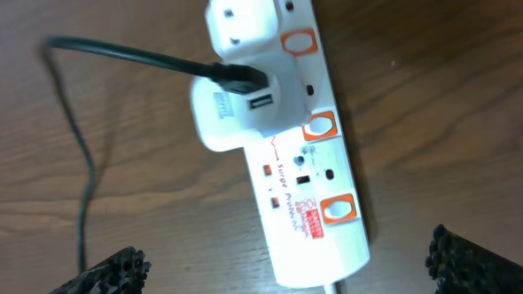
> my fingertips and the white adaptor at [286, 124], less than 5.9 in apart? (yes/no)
yes
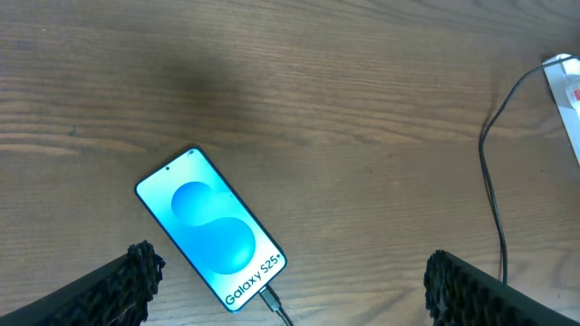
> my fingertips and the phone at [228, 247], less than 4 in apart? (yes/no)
no
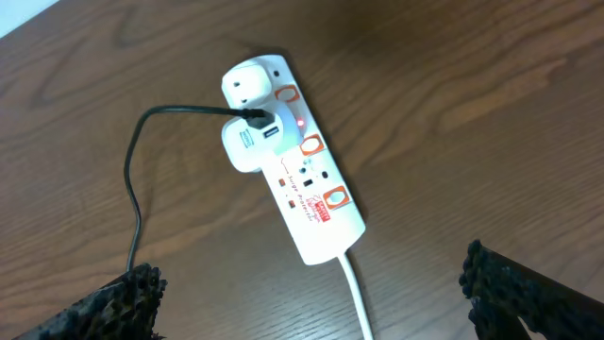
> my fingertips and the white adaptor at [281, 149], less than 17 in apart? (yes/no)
yes
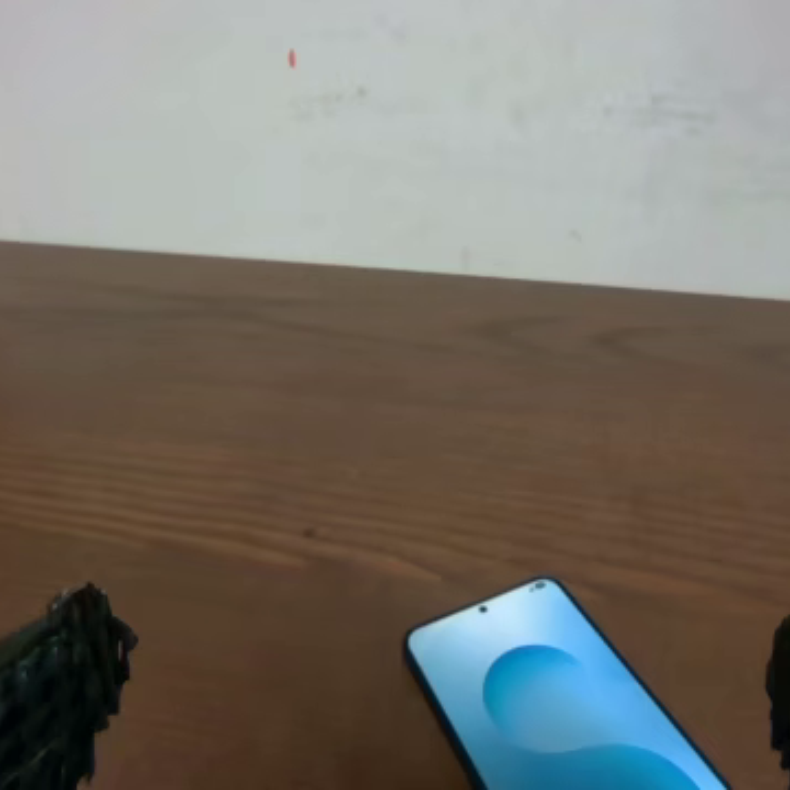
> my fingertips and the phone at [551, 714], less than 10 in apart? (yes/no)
yes
